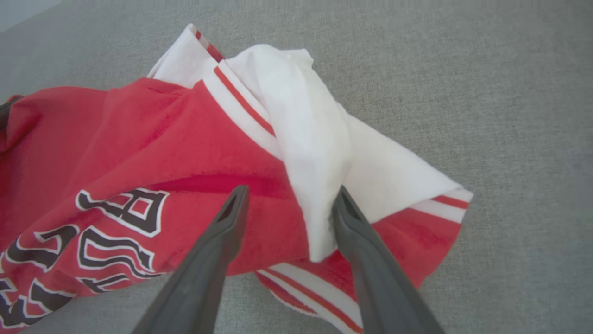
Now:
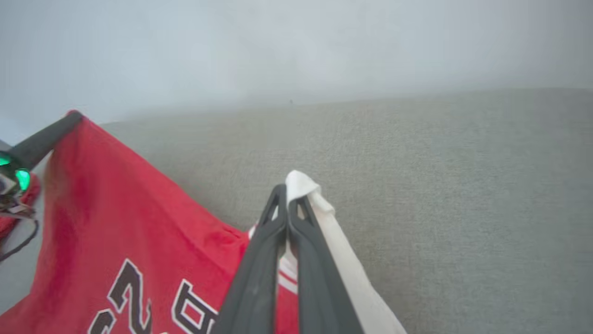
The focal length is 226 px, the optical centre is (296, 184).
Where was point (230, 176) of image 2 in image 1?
[132, 15]
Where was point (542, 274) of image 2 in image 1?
[518, 15]
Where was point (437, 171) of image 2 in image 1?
out of view
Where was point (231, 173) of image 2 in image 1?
[133, 12]
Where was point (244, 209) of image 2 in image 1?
[151, 41]
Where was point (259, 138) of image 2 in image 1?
out of view
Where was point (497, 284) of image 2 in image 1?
[464, 34]
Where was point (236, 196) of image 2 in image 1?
[139, 32]
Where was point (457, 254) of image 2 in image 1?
[413, 14]
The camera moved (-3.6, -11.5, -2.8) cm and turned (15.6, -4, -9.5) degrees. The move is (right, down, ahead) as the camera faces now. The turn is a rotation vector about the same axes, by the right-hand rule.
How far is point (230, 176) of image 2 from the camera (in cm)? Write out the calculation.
Same point in image 1: (132, 15)
Lens distortion: too large to triangulate
Estimated depth ≈ 29.4 cm
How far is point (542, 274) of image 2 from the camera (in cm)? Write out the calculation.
Same point in image 1: (518, 15)
Lens distortion: too large to triangulate
Estimated depth ≈ 16.8 cm
